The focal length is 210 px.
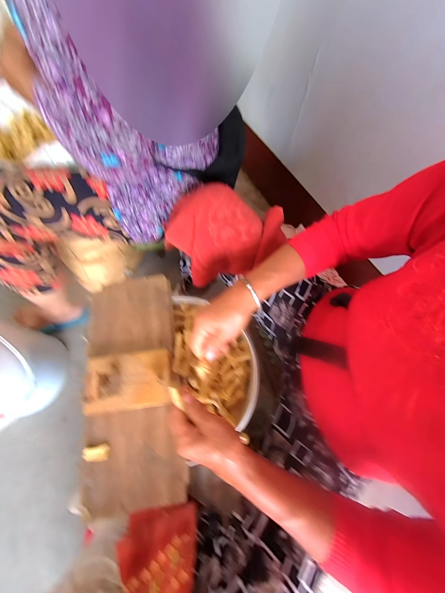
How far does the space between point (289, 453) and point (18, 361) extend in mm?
641

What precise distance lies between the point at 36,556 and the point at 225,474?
723 mm

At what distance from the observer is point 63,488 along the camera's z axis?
59.6 centimetres

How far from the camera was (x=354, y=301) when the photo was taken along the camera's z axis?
30.1cm

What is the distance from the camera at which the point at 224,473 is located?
25.5 centimetres

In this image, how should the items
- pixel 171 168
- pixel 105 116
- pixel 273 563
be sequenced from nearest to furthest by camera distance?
pixel 105 116 < pixel 273 563 < pixel 171 168

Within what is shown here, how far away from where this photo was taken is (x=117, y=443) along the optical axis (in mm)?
346

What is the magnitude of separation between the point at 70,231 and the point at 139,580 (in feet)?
2.120

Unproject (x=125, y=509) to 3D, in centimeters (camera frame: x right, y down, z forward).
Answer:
(-14.9, 32.9, 31.8)

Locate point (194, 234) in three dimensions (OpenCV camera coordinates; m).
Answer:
(-0.053, -0.117, 0.386)

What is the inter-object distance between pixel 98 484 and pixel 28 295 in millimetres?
462

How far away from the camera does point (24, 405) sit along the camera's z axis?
552mm

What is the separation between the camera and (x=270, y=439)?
1.353 feet

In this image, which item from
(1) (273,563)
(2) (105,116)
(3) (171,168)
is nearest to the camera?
(2) (105,116)

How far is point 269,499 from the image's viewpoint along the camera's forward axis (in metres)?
0.245

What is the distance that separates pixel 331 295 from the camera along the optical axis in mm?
403

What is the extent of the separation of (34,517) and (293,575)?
713mm

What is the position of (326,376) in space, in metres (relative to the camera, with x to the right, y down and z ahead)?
(0.161, 0.123, 0.318)

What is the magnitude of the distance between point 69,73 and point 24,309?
0.801m

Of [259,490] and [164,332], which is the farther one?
[164,332]

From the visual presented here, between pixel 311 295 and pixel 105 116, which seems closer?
pixel 105 116

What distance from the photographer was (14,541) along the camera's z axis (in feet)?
1.792

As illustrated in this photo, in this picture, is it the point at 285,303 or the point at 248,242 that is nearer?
the point at 248,242
